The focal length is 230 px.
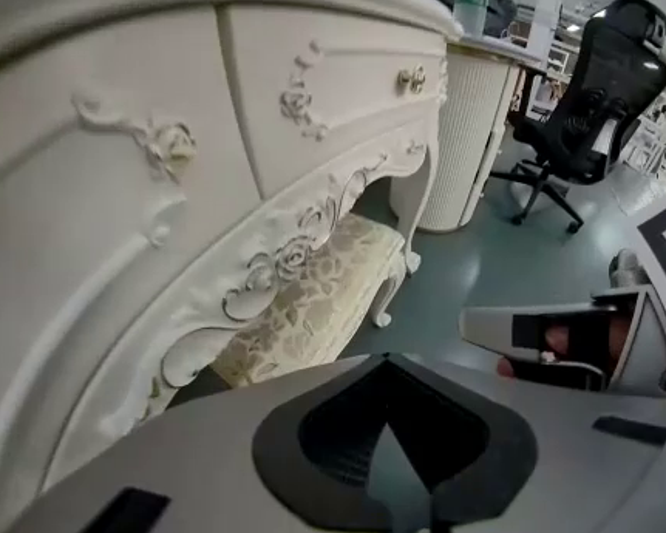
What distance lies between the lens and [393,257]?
0.40 m

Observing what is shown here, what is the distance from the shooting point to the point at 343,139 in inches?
7.53

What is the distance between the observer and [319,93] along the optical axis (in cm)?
14.3

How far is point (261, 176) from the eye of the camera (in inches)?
5.73

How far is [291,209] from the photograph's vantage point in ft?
0.58

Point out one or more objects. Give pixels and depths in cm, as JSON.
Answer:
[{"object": "stool", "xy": [317, 302], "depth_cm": 31.7}]

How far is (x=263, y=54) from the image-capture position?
0.10 metres

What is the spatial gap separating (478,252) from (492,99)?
0.60 m

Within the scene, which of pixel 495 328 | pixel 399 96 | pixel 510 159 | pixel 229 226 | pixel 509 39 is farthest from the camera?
pixel 510 159

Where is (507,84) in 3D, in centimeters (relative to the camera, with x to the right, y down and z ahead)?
(50.2, -55.6, 45.2)

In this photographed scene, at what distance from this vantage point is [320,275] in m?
0.34

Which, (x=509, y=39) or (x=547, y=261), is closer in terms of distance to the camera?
(x=509, y=39)

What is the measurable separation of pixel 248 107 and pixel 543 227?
1.38 metres

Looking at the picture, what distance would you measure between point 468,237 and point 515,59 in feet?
2.34

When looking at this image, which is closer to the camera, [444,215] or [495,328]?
[495,328]

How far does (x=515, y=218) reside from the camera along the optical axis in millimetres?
925

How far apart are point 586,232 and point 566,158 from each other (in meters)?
0.60

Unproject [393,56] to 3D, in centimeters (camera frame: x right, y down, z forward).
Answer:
(4.9, -20.5, 17.0)
